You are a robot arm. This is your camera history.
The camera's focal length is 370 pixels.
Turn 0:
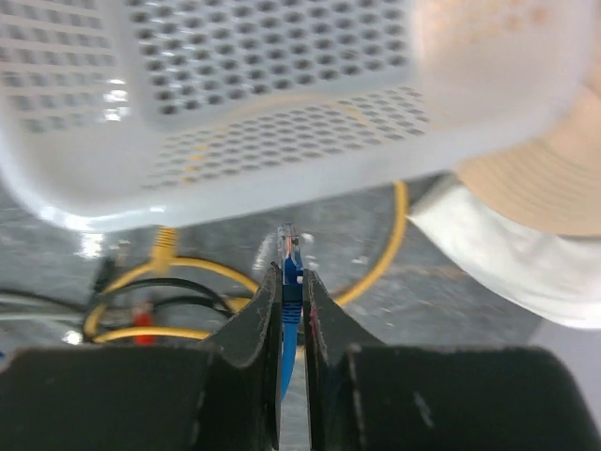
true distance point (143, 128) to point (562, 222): 11 inches.
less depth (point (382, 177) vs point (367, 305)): Point (382, 177).
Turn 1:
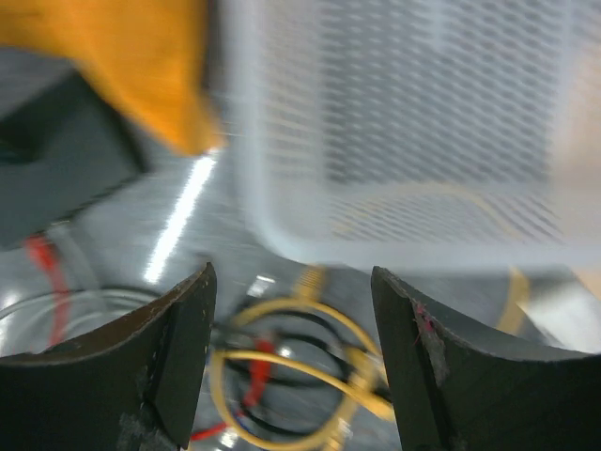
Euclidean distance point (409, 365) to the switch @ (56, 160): 14 inches.
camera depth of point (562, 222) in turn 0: 10 inches.
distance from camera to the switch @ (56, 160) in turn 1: 13 inches.
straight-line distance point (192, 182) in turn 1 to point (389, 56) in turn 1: 8 inches.
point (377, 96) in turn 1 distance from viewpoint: 12 inches.
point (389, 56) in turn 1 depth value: 12 inches.
